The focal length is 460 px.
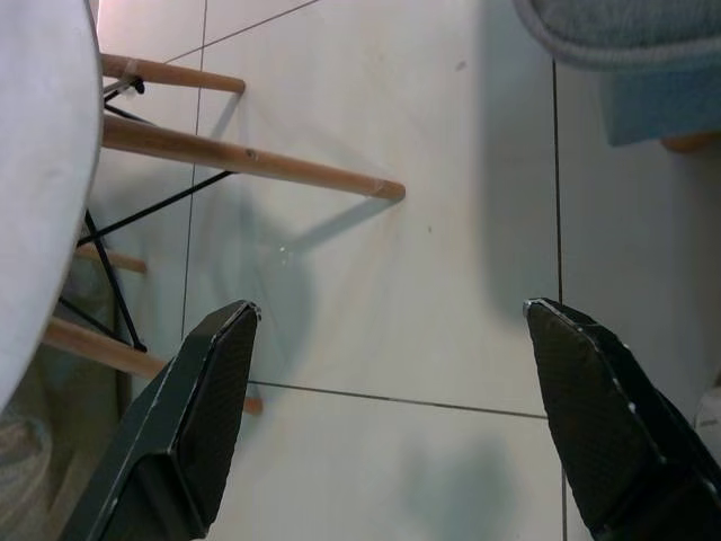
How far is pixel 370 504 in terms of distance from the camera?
1.865 feet

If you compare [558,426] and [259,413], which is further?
[259,413]

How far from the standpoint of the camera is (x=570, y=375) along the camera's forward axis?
8.9 cm

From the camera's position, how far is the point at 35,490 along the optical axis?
640 mm

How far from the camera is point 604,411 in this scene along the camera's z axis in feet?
0.25

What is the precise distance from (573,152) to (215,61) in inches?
26.00

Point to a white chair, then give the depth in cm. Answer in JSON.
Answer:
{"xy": [39, 169], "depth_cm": 24.1}

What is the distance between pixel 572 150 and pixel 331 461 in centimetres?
49.3

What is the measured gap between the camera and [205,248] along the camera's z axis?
0.80 meters

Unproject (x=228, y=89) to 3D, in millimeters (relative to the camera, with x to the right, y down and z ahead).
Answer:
(-230, -303, 777)

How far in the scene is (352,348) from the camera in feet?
2.04

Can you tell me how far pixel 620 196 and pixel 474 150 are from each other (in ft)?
0.59

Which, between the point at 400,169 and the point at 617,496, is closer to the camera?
the point at 617,496

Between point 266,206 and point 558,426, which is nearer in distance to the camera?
point 558,426

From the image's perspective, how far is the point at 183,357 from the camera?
0.08 meters

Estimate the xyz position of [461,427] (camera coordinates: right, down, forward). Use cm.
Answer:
(11.4, 18.6, 53.0)

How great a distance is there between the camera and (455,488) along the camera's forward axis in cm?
51.9

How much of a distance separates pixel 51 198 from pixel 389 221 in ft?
1.41
